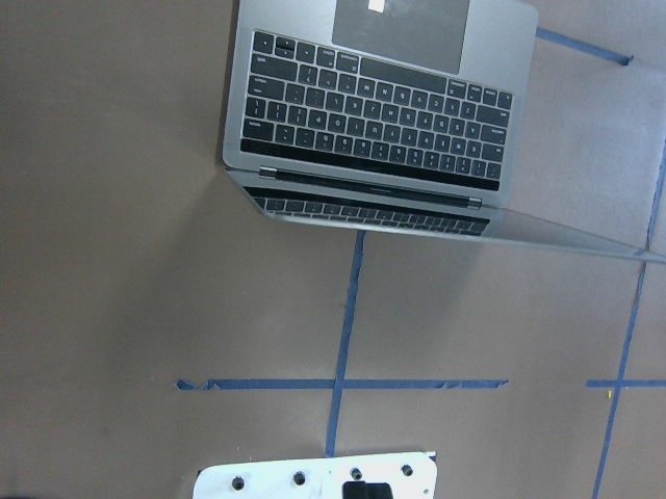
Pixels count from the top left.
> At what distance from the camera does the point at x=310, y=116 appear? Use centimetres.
43.7 centimeters
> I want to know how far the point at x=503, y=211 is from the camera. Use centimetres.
49.4 centimeters
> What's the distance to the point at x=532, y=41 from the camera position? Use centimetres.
50.7 centimeters
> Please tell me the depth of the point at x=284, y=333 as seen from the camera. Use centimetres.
46.7 centimeters
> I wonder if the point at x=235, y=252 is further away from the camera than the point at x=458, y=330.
No
